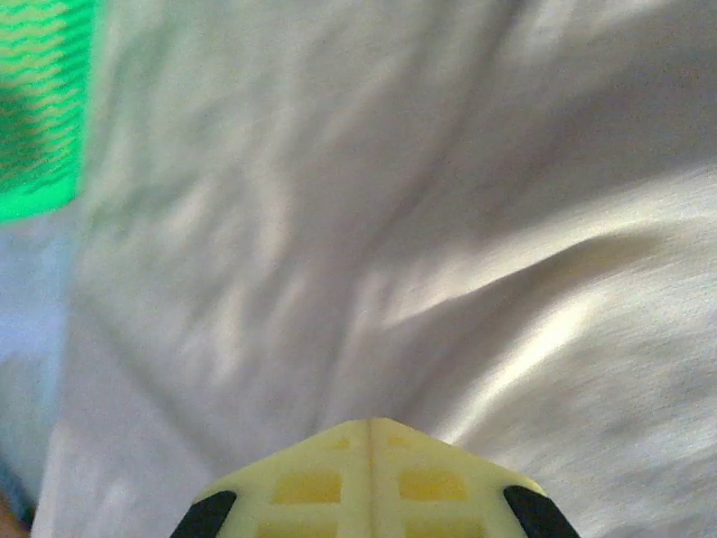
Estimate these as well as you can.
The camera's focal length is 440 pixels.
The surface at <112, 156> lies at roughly 0.256m from the camera.
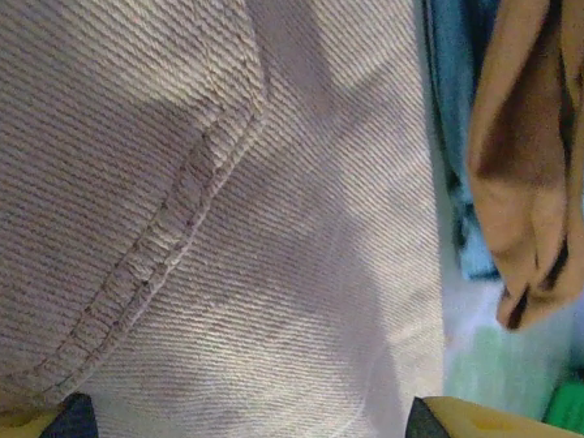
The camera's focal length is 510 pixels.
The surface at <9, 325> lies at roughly 0.073m from the camera.
